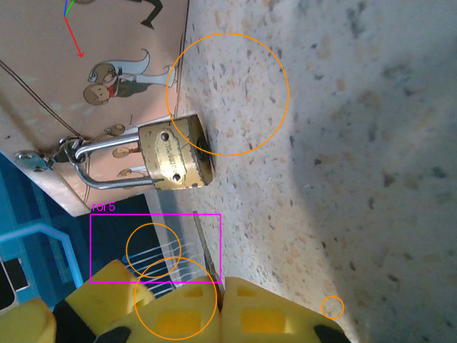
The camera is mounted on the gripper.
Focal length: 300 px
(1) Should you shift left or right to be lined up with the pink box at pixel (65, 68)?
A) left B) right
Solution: A) left
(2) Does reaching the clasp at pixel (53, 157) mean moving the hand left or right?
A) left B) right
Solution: A) left
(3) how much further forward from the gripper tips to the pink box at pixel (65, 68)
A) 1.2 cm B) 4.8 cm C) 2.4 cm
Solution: B) 4.8 cm
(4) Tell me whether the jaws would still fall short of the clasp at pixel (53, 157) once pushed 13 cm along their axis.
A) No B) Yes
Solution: A) No
